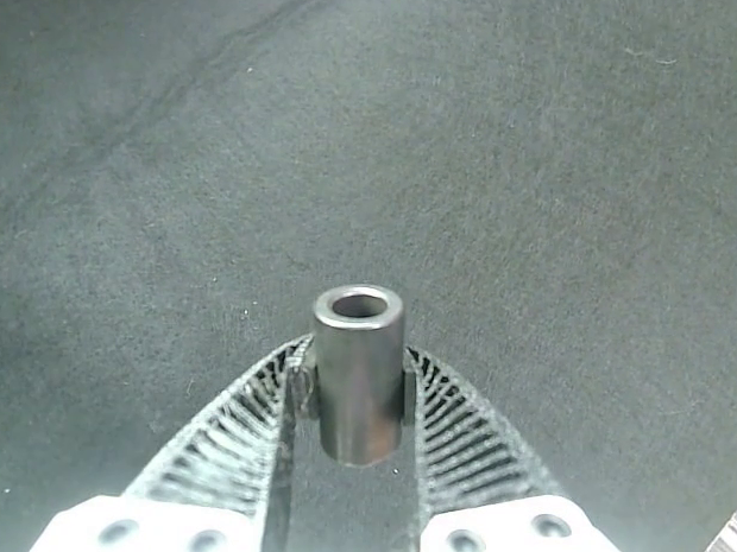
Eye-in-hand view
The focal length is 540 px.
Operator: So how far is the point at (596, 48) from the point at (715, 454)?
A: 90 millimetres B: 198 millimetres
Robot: B
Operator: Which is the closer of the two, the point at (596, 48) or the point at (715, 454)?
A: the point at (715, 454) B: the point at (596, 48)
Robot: A
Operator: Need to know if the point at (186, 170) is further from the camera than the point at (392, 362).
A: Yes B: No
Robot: A
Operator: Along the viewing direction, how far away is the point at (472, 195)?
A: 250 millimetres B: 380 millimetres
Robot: A
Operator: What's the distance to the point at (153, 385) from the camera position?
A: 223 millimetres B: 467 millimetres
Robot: A
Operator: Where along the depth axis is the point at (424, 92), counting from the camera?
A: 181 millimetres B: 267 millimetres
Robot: B
